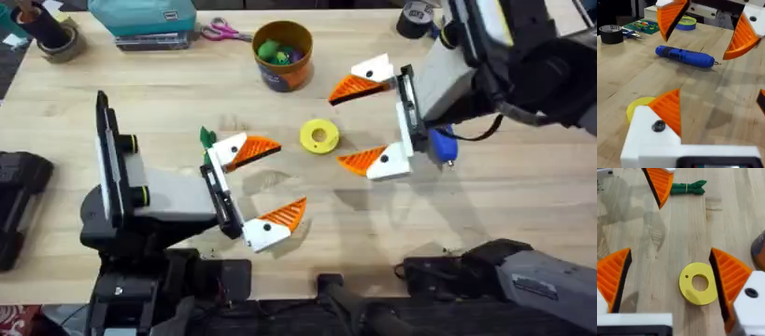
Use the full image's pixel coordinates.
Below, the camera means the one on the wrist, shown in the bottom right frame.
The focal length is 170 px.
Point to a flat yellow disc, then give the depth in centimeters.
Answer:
[698,282], 37.4 centimeters

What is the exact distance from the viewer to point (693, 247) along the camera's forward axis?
0.407 metres

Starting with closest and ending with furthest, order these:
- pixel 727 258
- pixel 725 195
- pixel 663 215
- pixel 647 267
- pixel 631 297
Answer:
pixel 727 258, pixel 631 297, pixel 647 267, pixel 663 215, pixel 725 195

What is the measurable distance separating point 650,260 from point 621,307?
0.115 meters

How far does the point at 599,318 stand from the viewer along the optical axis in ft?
0.310

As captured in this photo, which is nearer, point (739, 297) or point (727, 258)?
point (739, 297)

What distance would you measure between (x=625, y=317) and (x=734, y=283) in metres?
0.087

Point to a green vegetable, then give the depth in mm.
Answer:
(688, 188), 449 mm

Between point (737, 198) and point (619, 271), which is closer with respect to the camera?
point (619, 271)

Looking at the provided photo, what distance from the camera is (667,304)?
0.346 metres

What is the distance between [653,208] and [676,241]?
10.9cm

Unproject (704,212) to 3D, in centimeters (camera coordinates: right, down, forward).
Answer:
(6.0, -10.5, 45.3)

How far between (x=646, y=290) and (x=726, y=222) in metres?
0.265

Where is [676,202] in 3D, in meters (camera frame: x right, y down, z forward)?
(-0.011, -0.132, 0.450)

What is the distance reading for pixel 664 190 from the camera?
25.1 centimetres

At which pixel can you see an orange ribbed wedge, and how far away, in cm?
(611, 278), 13.2 cm

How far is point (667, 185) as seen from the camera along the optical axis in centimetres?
25.4

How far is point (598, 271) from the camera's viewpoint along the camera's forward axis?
13.6 cm

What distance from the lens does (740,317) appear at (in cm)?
10.9

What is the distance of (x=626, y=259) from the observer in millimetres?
163
